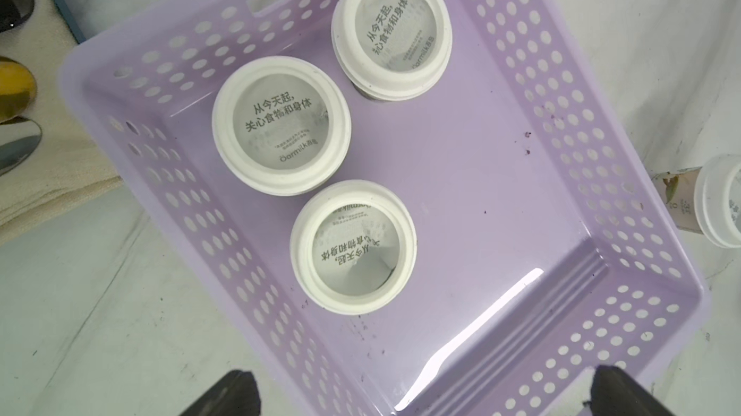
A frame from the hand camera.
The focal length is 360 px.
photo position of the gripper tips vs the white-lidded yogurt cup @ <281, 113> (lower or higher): lower
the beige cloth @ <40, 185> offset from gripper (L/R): left by 7.9 inches
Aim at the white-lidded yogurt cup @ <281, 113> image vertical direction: up
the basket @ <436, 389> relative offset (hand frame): right by 0.8 inches, then down by 7.2 inches, then forward by 4.8 inches
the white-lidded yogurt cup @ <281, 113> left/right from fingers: left by 2.7 inches
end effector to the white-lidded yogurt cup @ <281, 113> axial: 4.8 inches
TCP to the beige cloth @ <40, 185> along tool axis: 4.3 inches
